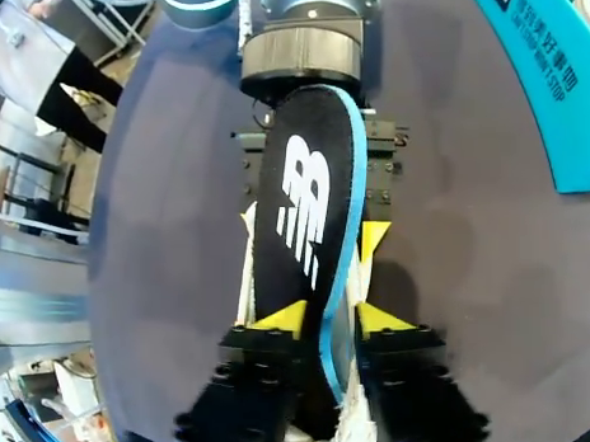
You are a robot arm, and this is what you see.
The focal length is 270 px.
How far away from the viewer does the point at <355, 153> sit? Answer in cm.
about 9.7 cm

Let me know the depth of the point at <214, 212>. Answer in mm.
about 281 mm

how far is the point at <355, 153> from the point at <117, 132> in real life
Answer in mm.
about 454 mm

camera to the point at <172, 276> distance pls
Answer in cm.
about 28.4 cm

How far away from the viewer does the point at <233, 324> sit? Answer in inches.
about 9.9 in

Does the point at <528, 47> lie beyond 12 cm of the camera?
yes

